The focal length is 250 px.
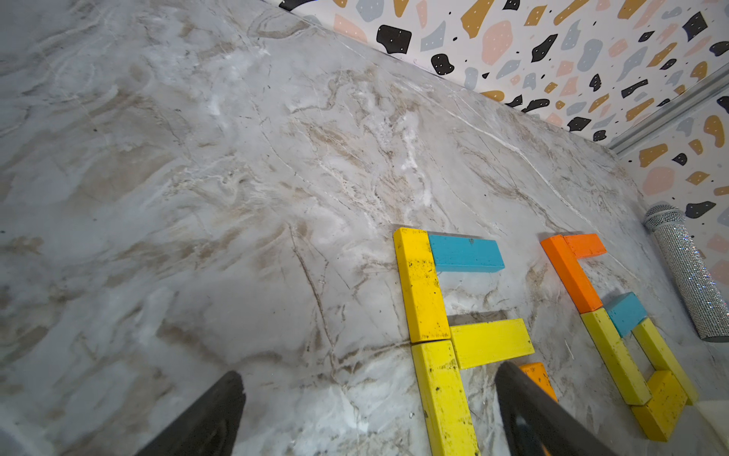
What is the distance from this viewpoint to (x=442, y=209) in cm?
28.3

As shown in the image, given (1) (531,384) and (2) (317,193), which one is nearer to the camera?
(1) (531,384)

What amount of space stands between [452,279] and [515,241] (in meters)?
0.123

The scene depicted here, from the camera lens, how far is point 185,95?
0.702ft

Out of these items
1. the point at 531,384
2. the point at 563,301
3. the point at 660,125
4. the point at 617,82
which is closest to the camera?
the point at 531,384

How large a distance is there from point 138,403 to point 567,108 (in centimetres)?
78.7

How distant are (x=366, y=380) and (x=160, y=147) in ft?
0.706

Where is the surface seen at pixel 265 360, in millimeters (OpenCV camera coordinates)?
(-58, 71, 158)

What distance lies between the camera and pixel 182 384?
138 mm

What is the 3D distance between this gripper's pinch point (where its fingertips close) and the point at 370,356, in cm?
9.4

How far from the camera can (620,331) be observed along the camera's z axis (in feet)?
0.966

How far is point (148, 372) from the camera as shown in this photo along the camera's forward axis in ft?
0.441

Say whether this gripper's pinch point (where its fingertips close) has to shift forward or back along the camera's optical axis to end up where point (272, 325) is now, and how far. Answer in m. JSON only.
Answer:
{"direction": "forward", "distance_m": 0.072}

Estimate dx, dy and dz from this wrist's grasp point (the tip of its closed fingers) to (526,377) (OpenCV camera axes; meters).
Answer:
(0.055, -0.007, -0.010)

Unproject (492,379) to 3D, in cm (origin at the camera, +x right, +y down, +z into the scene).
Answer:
(11.2, 11.3, 21.7)

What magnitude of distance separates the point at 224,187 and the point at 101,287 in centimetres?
9.0

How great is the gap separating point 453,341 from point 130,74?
1.055 ft

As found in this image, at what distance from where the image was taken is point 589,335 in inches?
11.49

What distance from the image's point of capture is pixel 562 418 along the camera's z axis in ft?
0.225

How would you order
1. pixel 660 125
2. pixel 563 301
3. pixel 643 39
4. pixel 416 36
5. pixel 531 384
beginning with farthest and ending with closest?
pixel 660 125 → pixel 643 39 → pixel 416 36 → pixel 563 301 → pixel 531 384

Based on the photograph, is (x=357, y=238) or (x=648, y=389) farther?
(x=648, y=389)

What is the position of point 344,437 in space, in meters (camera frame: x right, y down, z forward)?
(-0.010, 0.115, 0.157)

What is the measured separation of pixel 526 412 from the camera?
0.250 ft

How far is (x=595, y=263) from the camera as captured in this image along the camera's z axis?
0.365m

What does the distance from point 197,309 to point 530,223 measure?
38.1 cm

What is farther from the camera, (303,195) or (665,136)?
(665,136)

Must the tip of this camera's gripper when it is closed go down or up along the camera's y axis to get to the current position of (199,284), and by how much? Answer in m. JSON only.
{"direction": "up", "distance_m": 0.022}
